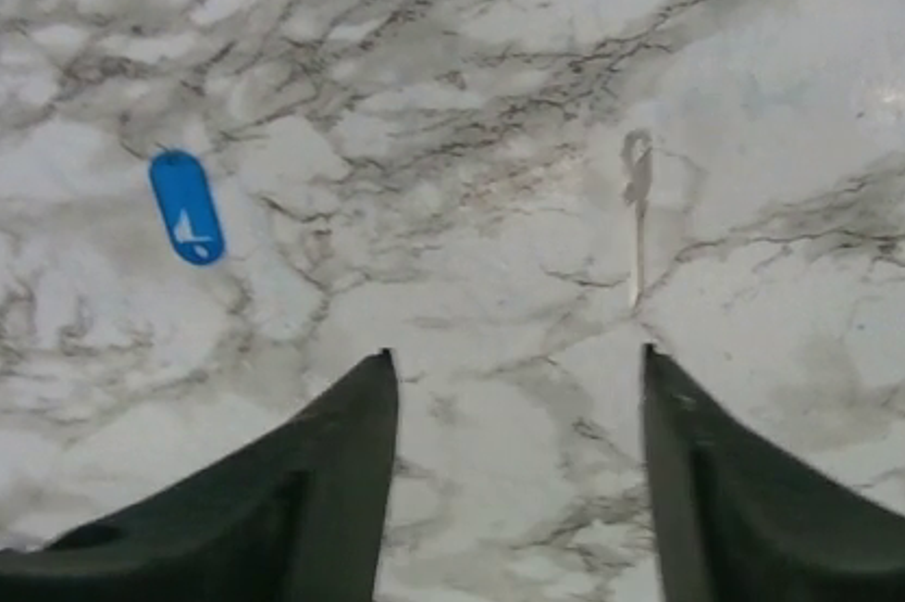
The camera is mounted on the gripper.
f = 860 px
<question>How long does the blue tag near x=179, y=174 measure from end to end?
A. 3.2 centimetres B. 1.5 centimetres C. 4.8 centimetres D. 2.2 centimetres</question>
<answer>C</answer>
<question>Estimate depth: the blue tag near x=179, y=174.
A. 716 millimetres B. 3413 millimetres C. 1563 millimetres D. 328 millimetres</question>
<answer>D</answer>
